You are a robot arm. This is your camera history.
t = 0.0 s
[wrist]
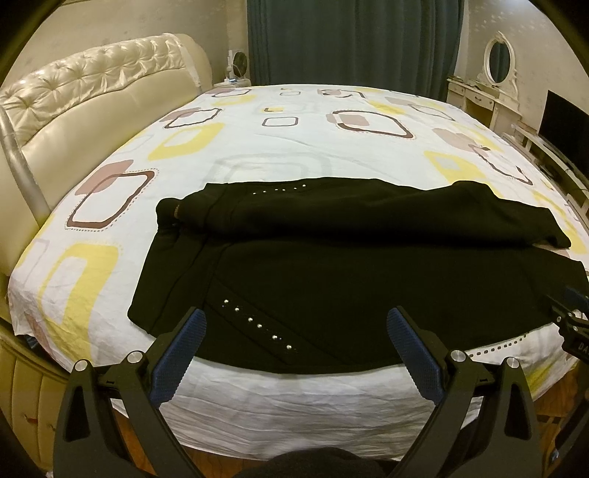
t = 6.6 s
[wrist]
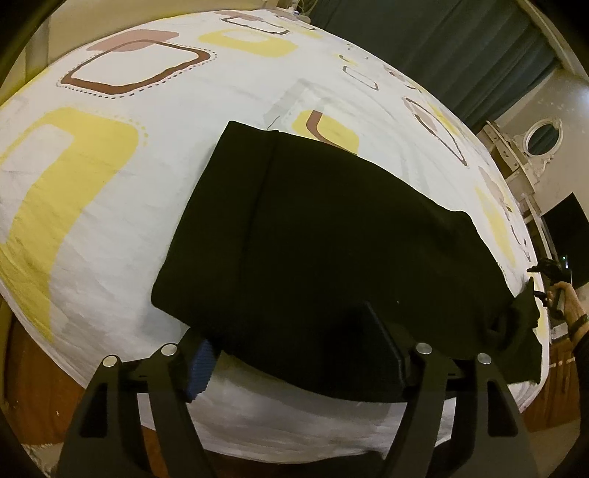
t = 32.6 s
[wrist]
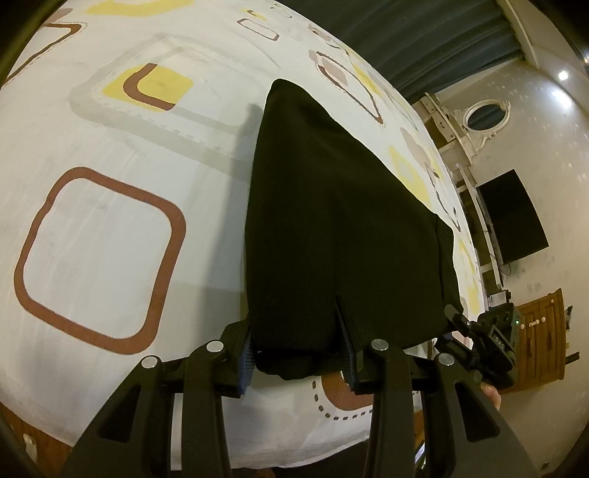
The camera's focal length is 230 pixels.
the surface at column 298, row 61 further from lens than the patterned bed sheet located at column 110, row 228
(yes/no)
yes
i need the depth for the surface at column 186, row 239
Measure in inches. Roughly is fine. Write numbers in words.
five inches
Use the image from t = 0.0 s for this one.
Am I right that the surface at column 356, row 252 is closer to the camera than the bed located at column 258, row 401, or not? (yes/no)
no
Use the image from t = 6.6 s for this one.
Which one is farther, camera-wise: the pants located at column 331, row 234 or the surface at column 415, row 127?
the surface at column 415, row 127
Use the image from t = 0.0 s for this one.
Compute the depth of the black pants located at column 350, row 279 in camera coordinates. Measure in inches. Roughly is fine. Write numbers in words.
nine inches
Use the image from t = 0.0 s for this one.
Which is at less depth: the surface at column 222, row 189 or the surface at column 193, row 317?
the surface at column 193, row 317
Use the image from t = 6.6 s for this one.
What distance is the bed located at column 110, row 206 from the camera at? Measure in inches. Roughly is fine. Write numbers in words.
four inches
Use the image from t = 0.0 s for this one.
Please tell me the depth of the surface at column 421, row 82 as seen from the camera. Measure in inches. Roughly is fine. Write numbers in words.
eighty inches
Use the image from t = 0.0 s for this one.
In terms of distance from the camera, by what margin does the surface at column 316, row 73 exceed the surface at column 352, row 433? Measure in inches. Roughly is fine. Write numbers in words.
seventy-eight inches
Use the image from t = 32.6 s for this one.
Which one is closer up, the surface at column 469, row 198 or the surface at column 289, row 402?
the surface at column 289, row 402
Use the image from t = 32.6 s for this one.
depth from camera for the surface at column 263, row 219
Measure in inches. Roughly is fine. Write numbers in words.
four inches
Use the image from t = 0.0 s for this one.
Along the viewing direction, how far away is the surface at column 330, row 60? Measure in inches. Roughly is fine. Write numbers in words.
seventy-nine inches
